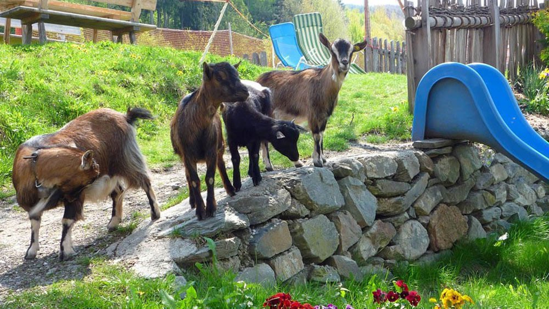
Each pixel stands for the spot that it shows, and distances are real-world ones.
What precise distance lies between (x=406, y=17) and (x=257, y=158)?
3626mm

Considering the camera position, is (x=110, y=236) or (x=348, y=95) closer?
(x=110, y=236)

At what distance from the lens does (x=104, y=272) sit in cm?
356

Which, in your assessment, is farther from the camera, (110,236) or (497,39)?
(497,39)

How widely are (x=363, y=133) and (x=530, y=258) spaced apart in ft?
8.41

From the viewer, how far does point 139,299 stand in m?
3.10

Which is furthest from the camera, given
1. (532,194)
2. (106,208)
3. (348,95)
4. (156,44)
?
(156,44)

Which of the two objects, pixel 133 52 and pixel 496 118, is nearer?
pixel 496 118

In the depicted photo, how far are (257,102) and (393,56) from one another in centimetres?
1321

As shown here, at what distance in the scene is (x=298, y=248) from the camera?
14.8 feet

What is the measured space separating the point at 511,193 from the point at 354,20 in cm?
4082

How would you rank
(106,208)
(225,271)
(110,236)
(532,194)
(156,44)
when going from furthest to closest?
(156,44)
(532,194)
(106,208)
(110,236)
(225,271)

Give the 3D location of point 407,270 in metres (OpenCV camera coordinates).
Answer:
(1.22, 1.07, 5.09)

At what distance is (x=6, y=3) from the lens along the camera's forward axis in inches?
387

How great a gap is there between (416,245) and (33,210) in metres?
3.53

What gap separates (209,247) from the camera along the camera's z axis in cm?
367

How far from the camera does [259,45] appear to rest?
25281 millimetres

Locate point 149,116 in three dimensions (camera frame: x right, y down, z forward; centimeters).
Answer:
(-107, -32, 470)

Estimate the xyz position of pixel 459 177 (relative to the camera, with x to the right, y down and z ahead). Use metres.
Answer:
(2.06, 0.25, 6.14)

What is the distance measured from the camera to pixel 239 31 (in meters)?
41.3

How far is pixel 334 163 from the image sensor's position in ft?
16.9

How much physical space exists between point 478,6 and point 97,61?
5.95 m

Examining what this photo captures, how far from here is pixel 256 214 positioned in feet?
13.7
